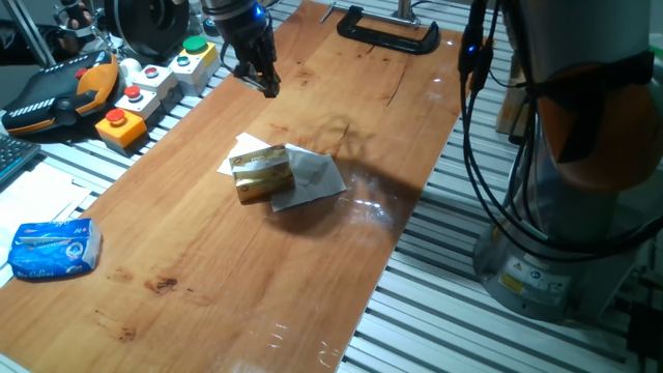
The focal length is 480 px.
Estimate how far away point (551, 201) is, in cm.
66.6
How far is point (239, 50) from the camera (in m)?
0.74
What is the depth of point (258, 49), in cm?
76.0
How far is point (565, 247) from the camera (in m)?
0.66
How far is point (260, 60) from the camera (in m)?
0.77
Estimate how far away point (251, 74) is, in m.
0.75
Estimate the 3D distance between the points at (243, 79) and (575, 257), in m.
0.56
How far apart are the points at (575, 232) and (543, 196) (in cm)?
6.4
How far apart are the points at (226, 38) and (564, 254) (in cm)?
58.9
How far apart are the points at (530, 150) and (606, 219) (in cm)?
13.9
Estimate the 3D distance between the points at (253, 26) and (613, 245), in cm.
61.0
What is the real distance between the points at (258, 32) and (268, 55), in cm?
6.9
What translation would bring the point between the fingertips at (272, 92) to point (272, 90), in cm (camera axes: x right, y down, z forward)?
0.3, 0.1, -2.2
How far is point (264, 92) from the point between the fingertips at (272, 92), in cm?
2.6
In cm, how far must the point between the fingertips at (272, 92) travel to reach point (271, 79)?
2.6
